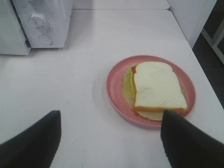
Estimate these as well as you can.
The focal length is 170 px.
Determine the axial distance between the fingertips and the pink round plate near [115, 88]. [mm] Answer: about 293 millimetres
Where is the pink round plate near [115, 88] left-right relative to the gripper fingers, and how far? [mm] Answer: 14 millimetres to the right
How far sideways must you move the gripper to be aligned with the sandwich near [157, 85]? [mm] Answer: 106 millimetres to the right
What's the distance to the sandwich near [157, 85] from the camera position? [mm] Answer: about 387 millimetres
